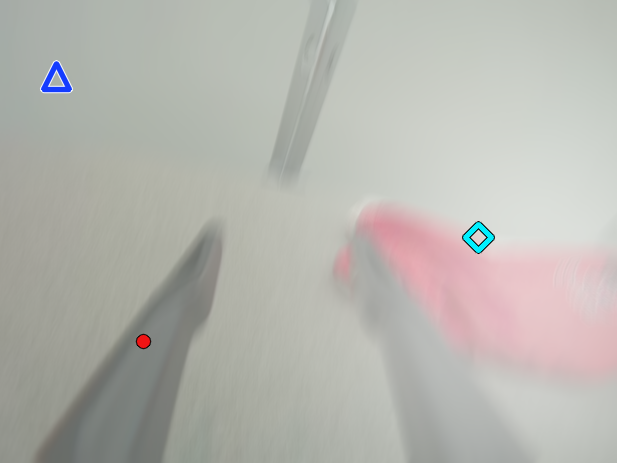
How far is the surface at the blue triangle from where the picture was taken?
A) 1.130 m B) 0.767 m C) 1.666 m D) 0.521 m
D) 0.521 m
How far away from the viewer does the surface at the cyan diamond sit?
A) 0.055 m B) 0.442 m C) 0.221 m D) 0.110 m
B) 0.442 m
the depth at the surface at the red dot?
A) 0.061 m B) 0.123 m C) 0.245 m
A) 0.061 m
